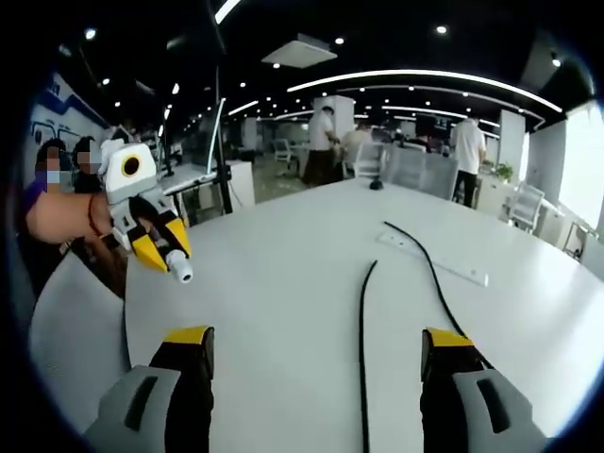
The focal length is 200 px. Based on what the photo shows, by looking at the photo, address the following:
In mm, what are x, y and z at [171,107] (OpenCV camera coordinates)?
(-3317, -3040, 3160)

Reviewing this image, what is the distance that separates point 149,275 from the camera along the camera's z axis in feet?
1.15

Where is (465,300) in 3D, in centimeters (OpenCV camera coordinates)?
(28.8, 12.2, 27.7)

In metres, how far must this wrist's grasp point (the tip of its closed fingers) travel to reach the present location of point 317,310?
0.18

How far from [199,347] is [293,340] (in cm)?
19.9

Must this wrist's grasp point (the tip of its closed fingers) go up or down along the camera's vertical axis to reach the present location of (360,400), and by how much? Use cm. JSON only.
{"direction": "down", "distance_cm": 12.4}

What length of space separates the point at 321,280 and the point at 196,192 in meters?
2.71

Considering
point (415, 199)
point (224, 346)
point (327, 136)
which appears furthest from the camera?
point (327, 136)

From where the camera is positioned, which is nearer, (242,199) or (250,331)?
(250,331)

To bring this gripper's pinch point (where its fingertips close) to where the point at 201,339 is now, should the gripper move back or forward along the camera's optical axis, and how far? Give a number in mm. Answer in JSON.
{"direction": "back", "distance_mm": 47}

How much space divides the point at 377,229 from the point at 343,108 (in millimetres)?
4542

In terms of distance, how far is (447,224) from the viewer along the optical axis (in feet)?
1.88

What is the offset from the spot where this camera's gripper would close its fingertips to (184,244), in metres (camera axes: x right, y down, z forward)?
(-0.132, -0.052, 0.049)

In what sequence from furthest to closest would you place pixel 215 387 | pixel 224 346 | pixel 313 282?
pixel 313 282 > pixel 224 346 > pixel 215 387

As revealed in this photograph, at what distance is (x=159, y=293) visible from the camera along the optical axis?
11.94 inches

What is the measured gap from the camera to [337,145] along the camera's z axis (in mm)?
3397

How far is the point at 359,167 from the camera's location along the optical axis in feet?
8.75

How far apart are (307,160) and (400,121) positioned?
2993 millimetres

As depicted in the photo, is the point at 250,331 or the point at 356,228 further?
the point at 356,228

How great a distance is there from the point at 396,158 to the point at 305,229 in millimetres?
911

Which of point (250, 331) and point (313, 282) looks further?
point (313, 282)

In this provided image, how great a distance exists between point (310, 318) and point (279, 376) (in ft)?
0.34

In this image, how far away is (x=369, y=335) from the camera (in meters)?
0.25

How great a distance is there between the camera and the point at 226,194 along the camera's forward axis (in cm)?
74.3

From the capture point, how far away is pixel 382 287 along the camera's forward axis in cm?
33.5

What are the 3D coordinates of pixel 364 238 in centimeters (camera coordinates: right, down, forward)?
(13.5, 0.8, 49.2)

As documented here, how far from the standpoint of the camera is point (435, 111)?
386.1 centimetres
